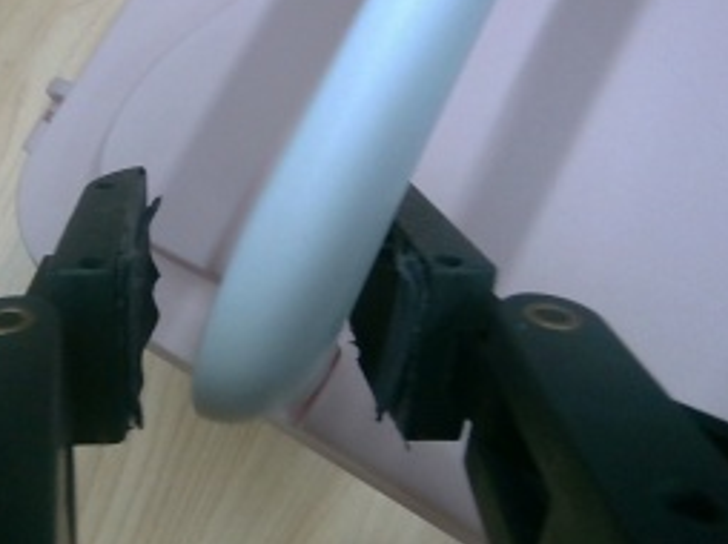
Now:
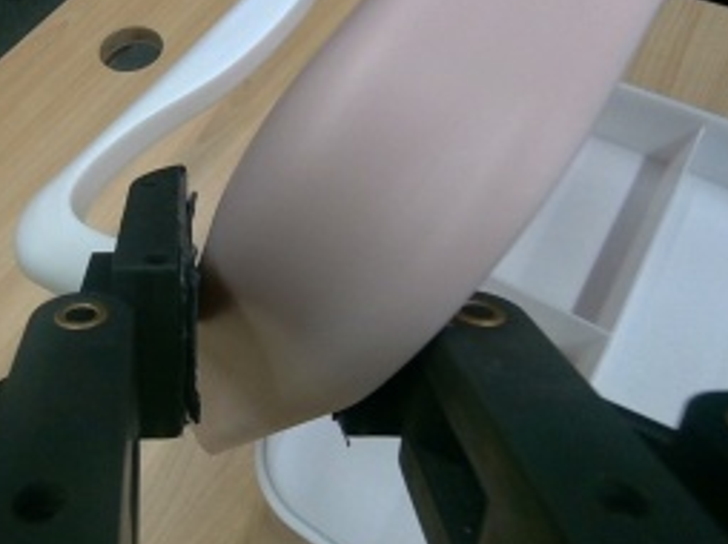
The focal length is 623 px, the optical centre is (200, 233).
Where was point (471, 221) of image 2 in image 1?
moved
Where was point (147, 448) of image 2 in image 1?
[11, 227]
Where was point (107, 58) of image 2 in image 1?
out of view
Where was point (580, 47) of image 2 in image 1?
moved
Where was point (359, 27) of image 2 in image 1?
moved
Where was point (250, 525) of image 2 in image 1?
hidden
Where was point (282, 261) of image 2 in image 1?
moved
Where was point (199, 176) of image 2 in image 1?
out of view
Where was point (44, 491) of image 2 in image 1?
on the gripper
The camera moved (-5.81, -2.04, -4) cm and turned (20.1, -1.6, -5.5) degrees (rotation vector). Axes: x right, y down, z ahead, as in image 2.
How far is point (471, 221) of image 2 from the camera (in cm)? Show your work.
In image 1: it moved, so can't triangulate
Estimated depth ≈ 6.6 cm
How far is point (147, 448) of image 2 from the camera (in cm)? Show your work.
In image 1: (11, 227)
Lens distortion: small
With the camera's turn undone = (11, 227) rotated by (-20.1, 1.6, 5.5) degrees = (11, 434)
Parallax in x = 11 - 147 = -136 px
Pixels from centre = 11 - 200 = -189 px
Depth = (focal length × move right - pixels from centre × move ahead) / parallax = (623 × (-5.81) - (-189) × (-4)) / (-136) = (-3619.63 - 756) / (-136) = -4375.63 / (-136) = 32.2 cm
